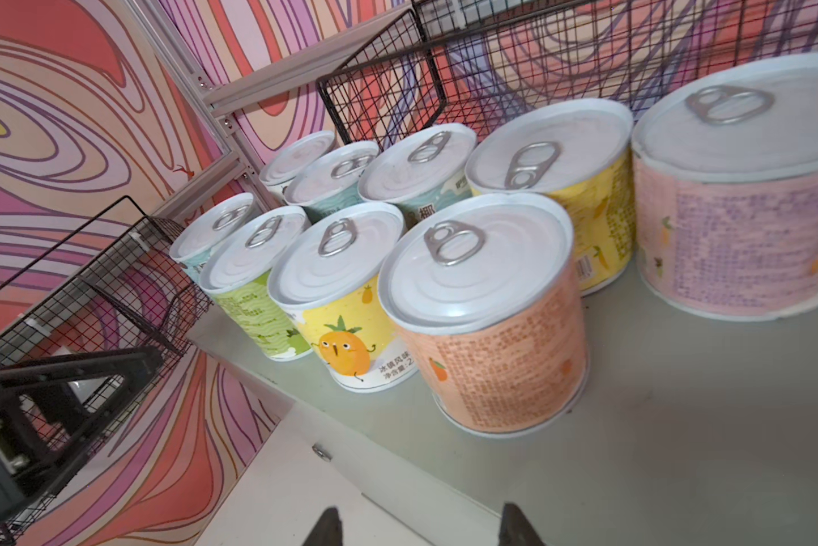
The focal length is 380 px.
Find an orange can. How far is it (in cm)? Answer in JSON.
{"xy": [478, 287], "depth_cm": 13.0}
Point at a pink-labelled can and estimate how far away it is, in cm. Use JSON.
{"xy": [770, 152], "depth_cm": 11.9}
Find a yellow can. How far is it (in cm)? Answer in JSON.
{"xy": [558, 152], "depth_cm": 17.0}
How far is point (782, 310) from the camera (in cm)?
14.3
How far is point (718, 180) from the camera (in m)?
0.123
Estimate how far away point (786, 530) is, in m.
0.106
